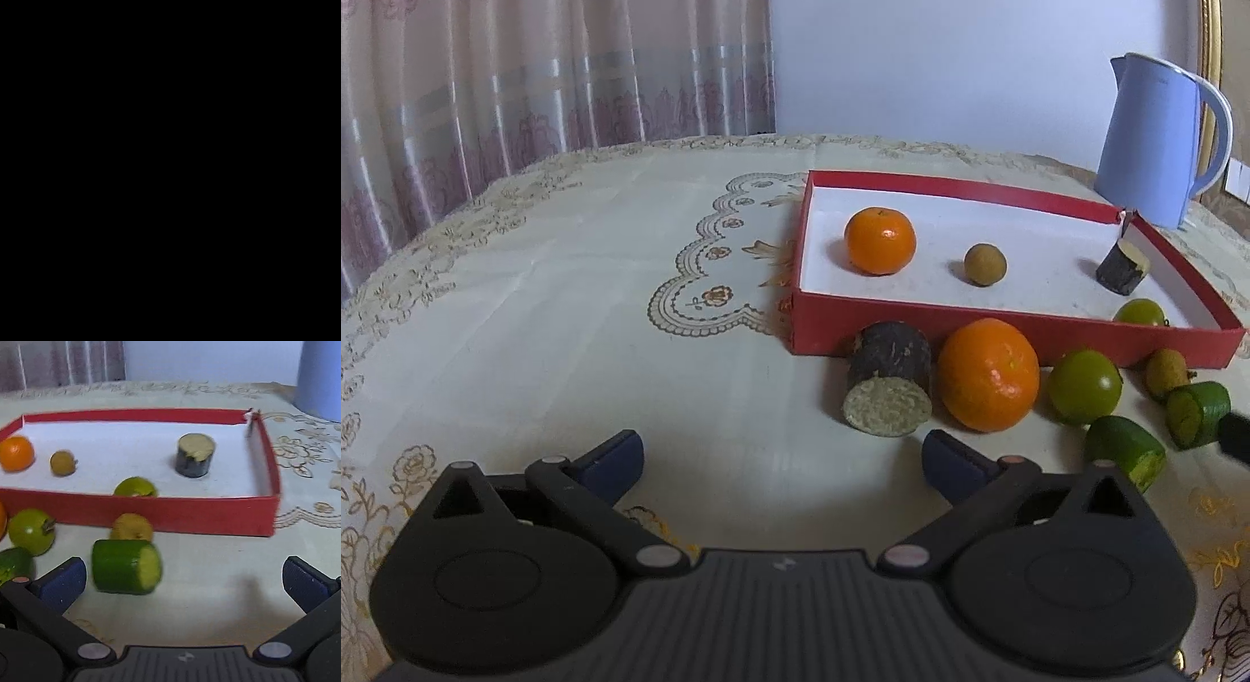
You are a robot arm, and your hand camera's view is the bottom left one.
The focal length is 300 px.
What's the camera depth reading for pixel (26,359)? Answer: Somewhere near 91.8 centimeters.
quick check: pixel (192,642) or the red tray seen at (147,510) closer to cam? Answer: It's pixel (192,642).
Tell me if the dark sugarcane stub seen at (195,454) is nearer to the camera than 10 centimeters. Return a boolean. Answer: False
